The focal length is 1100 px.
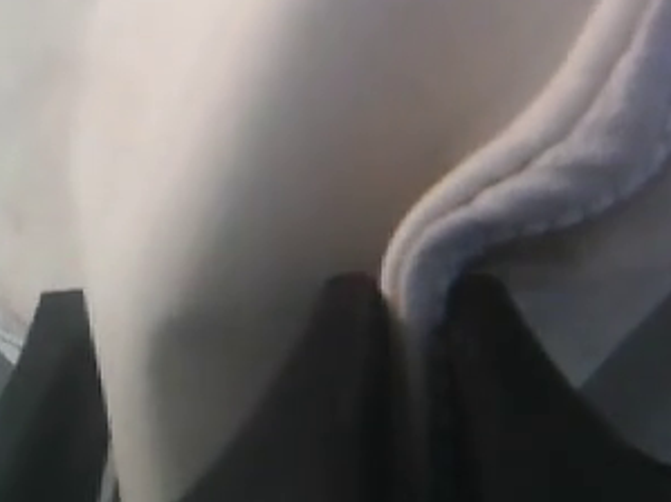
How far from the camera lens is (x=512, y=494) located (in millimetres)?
79

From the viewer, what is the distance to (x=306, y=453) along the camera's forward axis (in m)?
0.086

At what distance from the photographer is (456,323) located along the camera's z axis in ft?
0.346

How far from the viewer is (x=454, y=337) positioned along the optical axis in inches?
4.08

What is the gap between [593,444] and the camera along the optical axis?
85 millimetres

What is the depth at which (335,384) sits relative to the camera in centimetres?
9.6

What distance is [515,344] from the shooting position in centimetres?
10.2

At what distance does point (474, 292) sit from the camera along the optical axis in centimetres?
11.3

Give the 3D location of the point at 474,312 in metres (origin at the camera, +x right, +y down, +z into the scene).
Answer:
(0.013, 0.006, 0.107)

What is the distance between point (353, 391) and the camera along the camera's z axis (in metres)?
0.095
